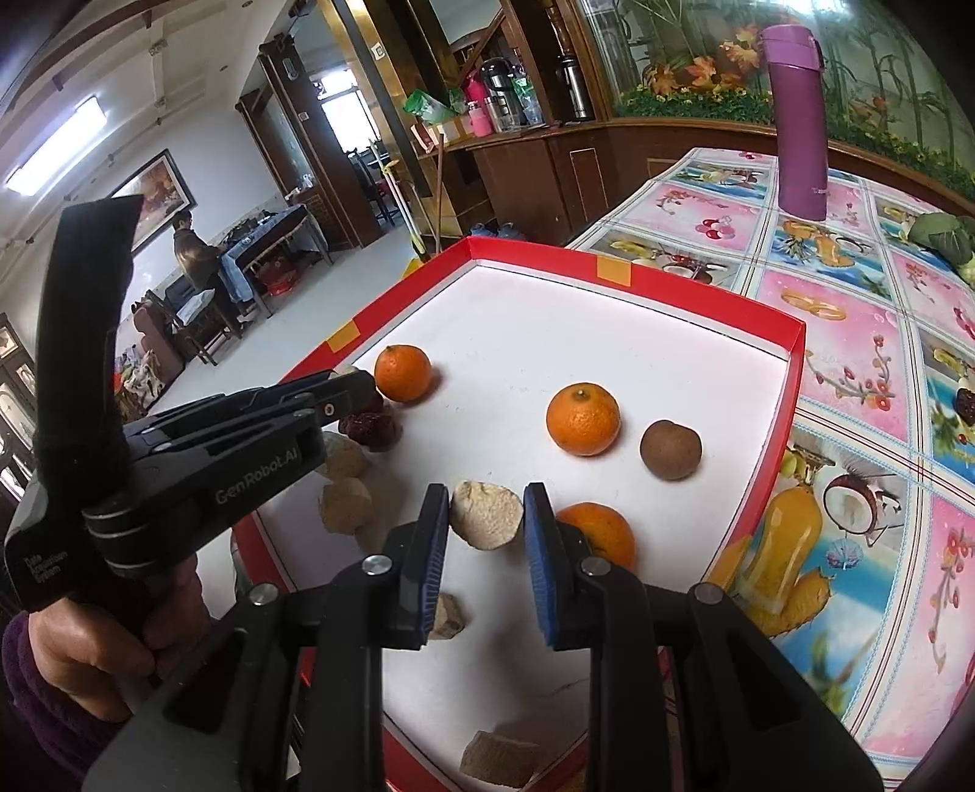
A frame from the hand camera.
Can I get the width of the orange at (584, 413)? My estimate is 31 mm.
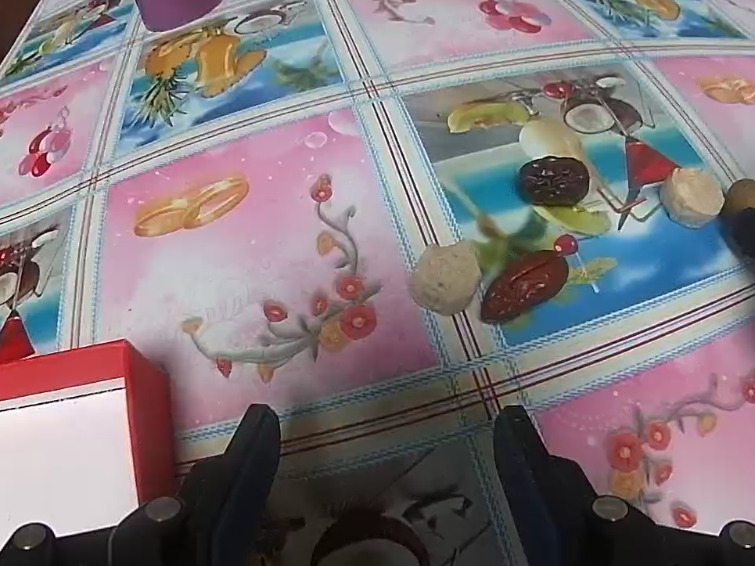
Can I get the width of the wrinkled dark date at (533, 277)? My estimate is 16 mm.
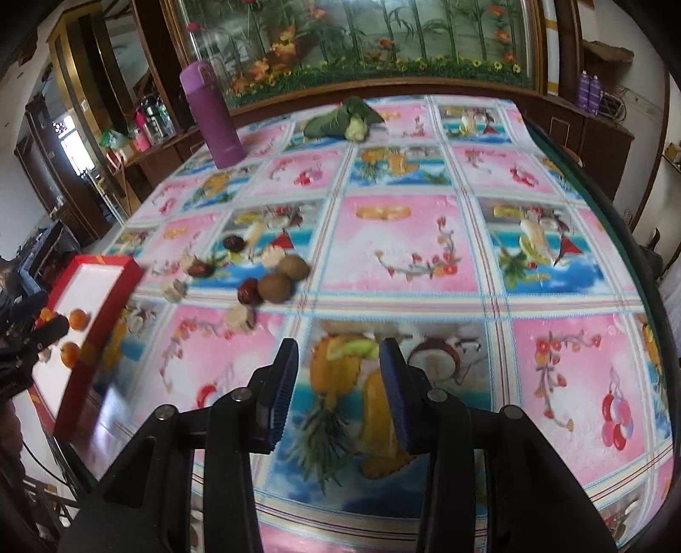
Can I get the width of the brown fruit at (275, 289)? My estimate is 28 mm.
